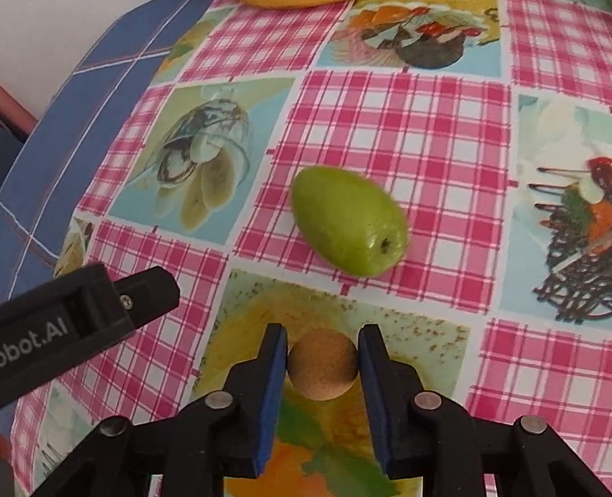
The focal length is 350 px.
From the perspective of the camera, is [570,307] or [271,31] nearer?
[570,307]

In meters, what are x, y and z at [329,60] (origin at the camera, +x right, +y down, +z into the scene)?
(0.014, -0.122, 0.206)

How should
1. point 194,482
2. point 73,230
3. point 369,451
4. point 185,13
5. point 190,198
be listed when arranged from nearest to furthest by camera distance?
point 194,482 → point 369,451 → point 190,198 → point 73,230 → point 185,13

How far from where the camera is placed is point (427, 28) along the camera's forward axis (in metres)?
0.191

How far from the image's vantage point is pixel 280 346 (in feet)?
0.352

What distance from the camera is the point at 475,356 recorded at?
12.3 cm

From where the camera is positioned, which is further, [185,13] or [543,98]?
[185,13]

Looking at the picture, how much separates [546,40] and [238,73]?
217mm

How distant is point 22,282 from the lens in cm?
25.5

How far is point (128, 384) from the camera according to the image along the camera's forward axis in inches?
6.79

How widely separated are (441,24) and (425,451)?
24.0cm

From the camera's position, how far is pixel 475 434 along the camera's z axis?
2.41 inches

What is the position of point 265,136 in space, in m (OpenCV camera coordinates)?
(-0.024, -0.065, 0.200)

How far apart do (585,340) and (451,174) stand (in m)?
0.097

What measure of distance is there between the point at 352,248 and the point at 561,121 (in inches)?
5.24

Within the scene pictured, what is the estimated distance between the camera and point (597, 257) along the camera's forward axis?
115 mm

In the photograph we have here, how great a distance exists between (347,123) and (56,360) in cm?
17.2

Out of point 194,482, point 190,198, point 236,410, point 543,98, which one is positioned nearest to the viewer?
point 194,482

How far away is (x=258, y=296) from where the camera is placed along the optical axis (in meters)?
0.164

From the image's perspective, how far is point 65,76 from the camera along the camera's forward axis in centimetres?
67.2

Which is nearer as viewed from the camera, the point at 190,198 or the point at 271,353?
the point at 271,353

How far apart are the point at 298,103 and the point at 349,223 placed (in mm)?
109

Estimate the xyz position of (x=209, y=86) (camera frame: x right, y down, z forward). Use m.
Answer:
(-0.073, -0.121, 0.239)
